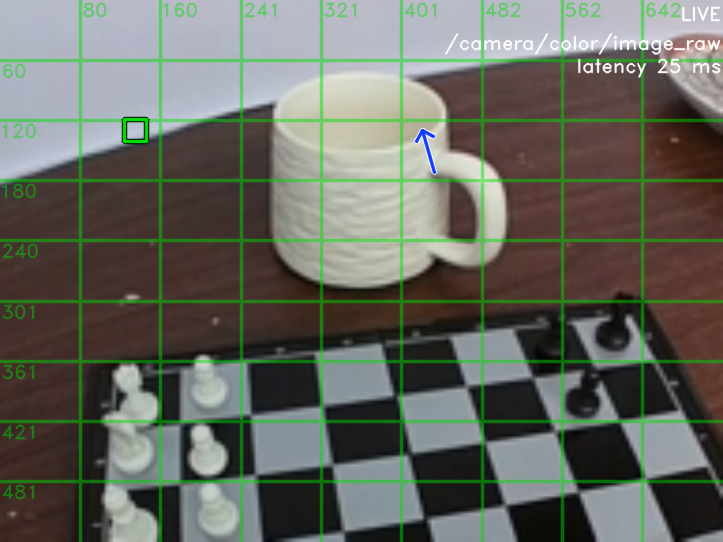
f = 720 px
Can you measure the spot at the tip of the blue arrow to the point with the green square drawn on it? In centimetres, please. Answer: 27 centimeters
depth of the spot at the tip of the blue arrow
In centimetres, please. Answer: 38 centimeters
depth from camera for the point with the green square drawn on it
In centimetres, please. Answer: 55 centimeters
